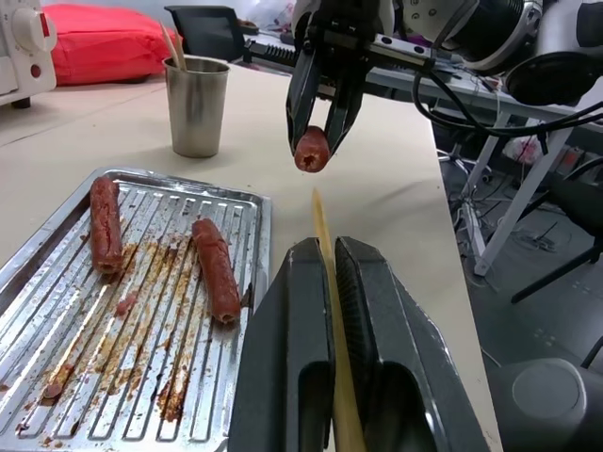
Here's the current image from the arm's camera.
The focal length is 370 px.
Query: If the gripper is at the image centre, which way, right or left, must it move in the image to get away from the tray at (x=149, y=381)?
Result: right
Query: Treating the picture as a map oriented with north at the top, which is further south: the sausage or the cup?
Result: the sausage
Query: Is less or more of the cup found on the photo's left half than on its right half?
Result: more
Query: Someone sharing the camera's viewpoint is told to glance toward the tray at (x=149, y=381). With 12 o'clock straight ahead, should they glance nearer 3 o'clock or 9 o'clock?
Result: 9 o'clock
